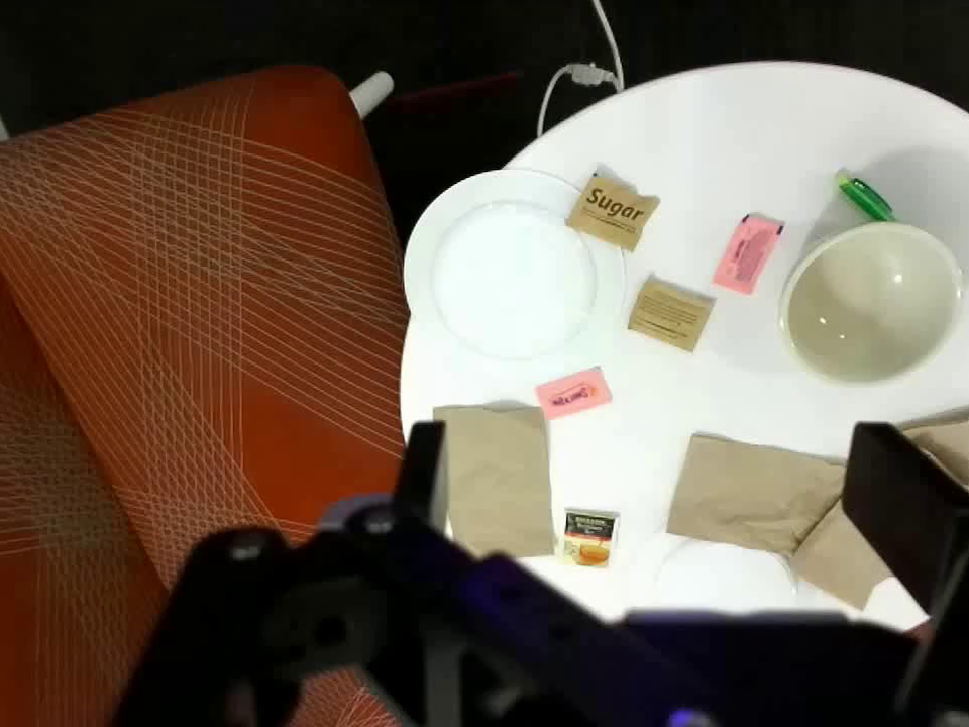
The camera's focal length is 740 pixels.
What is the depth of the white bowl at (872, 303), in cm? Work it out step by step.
Actual size ≈ 12.1 cm
Opposite edges: (839, 234), (907, 370)
Apparent size = √((907 − 839)² + (370 − 234)²) = 152 px
Distance = focal length × actual size ÷ apparent size = 740 × 12.1 ÷ 152 = 58.9 cm
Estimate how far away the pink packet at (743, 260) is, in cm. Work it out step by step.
Actual size ≈ 6.4 cm
Opposite edges: (729, 289), (765, 217)
Apparent size = √((765 − 729)² + (289 − 217)²) = 80 px
Distance = focal length × actual size ÷ apparent size = 740 × 6.4 ÷ 80 = 59.2 cm
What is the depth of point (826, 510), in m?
0.70
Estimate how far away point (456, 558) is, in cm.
9.9
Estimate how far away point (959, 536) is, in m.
0.12
